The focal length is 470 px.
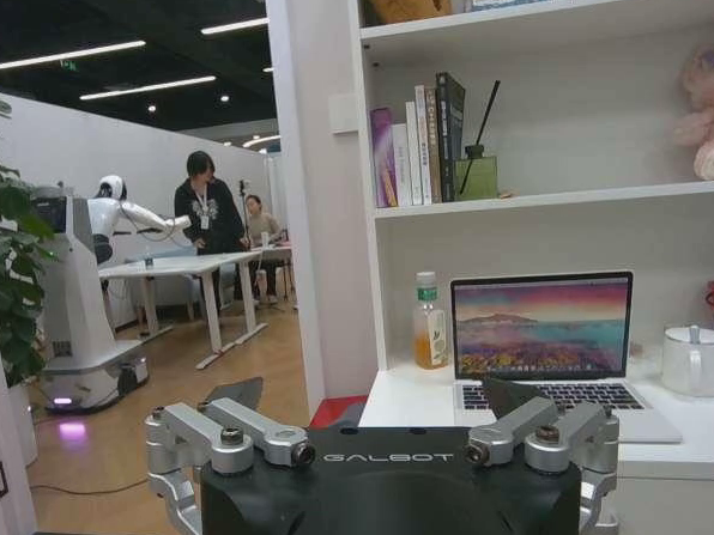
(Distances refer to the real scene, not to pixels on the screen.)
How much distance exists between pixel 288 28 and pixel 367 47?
0.318 metres

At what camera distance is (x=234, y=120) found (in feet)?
20.321

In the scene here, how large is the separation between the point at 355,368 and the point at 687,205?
88.1 cm

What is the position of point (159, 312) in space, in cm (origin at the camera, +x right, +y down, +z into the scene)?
(-202.6, 46.9, 480.7)

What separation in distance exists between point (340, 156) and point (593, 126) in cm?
59.0

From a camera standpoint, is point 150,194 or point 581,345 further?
point 150,194

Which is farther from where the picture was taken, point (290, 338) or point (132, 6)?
point (132, 6)

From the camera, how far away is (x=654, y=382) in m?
0.840

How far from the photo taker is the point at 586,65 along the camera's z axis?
1064 mm

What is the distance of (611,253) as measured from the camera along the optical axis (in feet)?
3.663

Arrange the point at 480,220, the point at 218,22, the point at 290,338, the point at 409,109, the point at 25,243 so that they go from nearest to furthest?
1. the point at 409,109
2. the point at 480,220
3. the point at 25,243
4. the point at 290,338
5. the point at 218,22

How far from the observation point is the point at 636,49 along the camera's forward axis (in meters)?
1.043

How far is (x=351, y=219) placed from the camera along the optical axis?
3.991 ft

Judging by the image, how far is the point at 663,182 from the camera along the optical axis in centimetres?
107.3

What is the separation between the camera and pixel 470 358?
2.880ft

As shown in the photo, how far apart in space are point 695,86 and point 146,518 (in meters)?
2.133

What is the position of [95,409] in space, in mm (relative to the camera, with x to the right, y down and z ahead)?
(-1550, 845, 2737)
